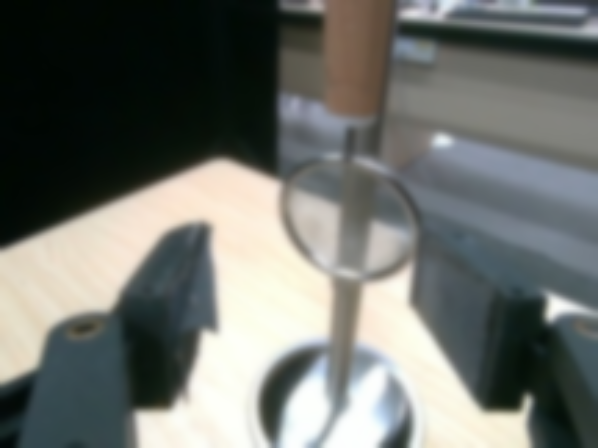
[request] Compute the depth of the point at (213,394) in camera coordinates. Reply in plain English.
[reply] Its depth is about 35.5 cm.
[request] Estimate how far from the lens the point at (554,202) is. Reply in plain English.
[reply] It's 191.9 cm away.
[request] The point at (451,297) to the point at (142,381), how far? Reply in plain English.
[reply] Just about 6.4 cm.
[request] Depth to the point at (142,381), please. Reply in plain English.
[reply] Close to 7.1 cm.
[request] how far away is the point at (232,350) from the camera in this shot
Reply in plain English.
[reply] I'd say 39.6 cm.
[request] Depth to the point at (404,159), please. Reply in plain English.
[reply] Estimated at 210.2 cm.
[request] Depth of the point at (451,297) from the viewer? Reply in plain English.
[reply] Maybe 8.8 cm.
